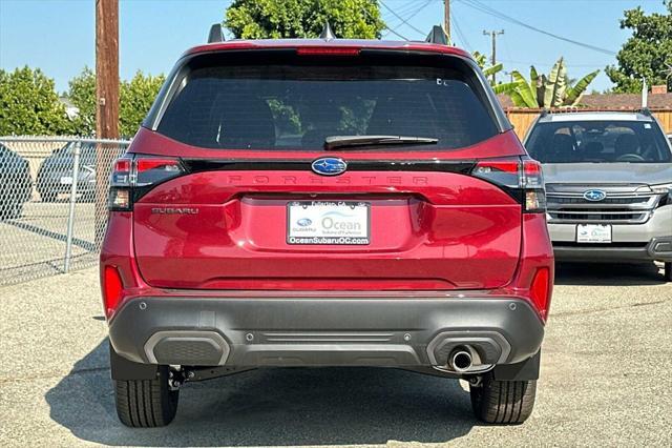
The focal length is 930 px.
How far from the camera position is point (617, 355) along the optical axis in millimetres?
6391

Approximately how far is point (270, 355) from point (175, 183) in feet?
2.65

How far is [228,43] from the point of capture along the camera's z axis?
4.10m

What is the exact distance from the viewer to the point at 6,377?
19.2 feet

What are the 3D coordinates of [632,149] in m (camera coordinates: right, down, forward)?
(3.25, -0.81, 10.21)

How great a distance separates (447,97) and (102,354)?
3.49 m

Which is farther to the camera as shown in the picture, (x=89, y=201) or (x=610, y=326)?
(x=89, y=201)

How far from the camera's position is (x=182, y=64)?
4109 mm

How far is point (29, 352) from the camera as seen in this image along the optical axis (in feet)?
21.4

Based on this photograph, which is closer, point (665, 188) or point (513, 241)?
point (513, 241)

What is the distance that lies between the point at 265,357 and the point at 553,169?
6.37 metres

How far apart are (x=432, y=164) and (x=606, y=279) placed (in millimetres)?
6739

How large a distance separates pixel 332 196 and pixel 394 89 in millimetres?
585

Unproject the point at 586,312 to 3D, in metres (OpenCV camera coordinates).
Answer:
(2.15, 0.76, 8.01)

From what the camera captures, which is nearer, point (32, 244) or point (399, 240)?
point (399, 240)

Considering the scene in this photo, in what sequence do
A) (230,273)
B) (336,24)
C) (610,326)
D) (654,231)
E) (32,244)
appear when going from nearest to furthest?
1. (230,273)
2. (610,326)
3. (654,231)
4. (32,244)
5. (336,24)

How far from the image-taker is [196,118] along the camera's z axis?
156 inches

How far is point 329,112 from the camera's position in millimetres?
3963

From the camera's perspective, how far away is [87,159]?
37.8 feet

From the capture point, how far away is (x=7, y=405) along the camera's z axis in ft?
17.1

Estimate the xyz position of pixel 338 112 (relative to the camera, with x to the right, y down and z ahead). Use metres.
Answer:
(0.01, -0.48, 3.97)

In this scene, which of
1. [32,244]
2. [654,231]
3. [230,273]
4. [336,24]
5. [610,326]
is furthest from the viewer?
[336,24]

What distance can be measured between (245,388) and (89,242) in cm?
751
